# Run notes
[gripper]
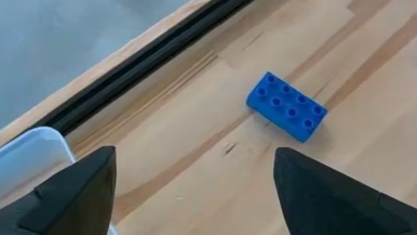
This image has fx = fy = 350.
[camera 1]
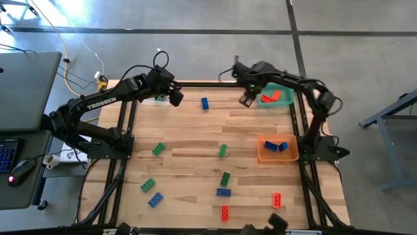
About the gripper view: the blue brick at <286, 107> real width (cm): 4
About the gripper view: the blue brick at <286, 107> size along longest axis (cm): 6
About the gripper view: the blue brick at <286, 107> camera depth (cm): 31
